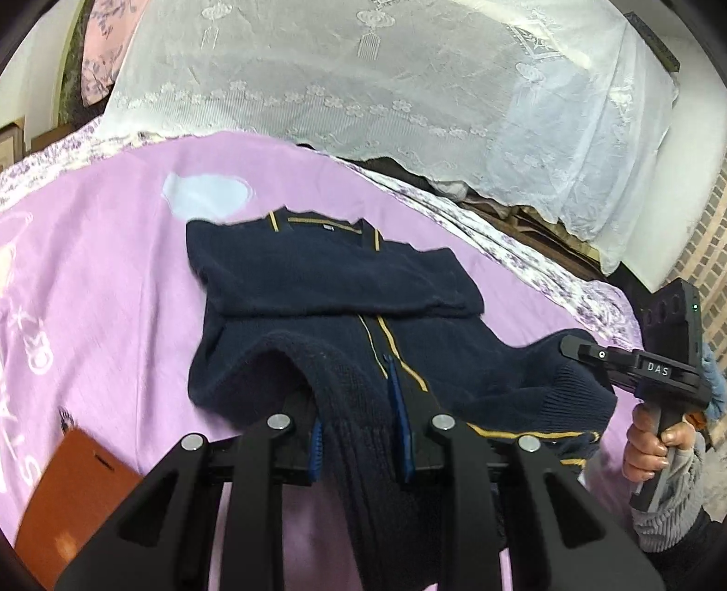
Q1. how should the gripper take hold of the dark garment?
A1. Pinch a fabric edge gently, lift slowly

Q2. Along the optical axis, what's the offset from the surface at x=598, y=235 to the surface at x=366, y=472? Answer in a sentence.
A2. That's about -0.667m.

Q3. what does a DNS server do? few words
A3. Translates domain names into IP addresses

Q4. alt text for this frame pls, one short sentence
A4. A gripper hovers over a dark navy garment on a purple sheet.

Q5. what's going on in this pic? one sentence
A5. A wrist or hand-held camera looks past black gripper jaws at a partly folded navy garment with yellow trim on a light purple sheet, while a hand on the right holds a black device marked DAS.

